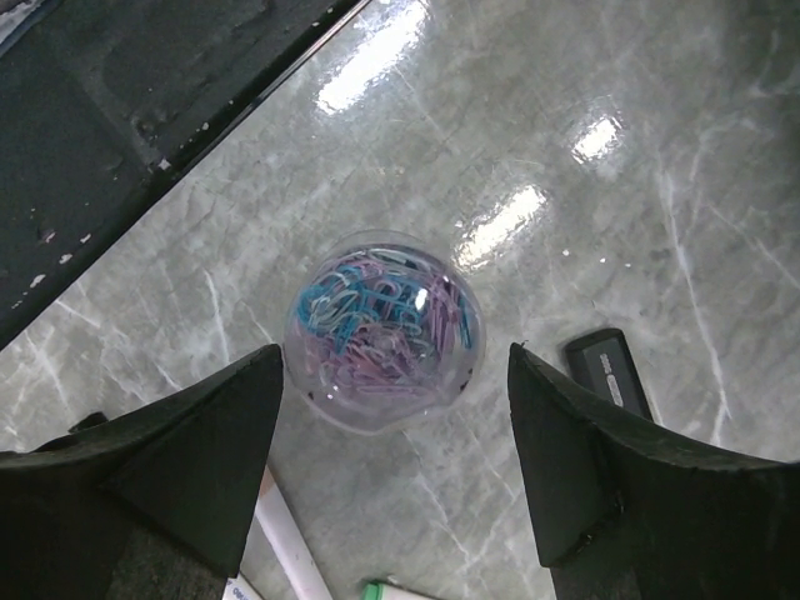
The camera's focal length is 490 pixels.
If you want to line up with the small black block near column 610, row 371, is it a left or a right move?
right
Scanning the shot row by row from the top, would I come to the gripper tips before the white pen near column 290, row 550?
yes
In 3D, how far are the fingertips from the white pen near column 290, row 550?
11.2 cm
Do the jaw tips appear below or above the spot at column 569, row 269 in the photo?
below
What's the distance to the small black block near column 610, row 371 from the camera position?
19.4 cm
